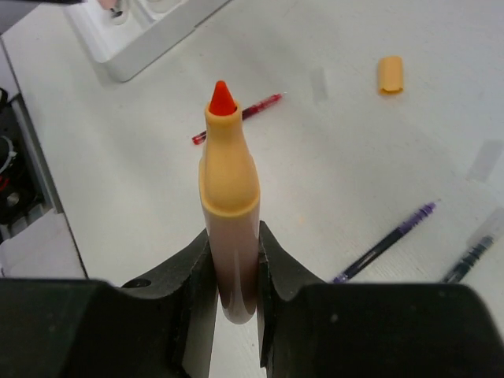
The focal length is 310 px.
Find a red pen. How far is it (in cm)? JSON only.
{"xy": [272, 100], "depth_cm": 35.7}
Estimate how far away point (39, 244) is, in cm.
39.8
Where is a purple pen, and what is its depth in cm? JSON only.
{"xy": [426, 210], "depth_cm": 27.8}
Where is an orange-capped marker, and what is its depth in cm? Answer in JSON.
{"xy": [223, 105], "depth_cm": 6.2}
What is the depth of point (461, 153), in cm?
28.8
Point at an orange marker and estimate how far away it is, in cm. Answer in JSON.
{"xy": [230, 192], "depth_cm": 7.2}
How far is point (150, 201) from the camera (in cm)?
36.9
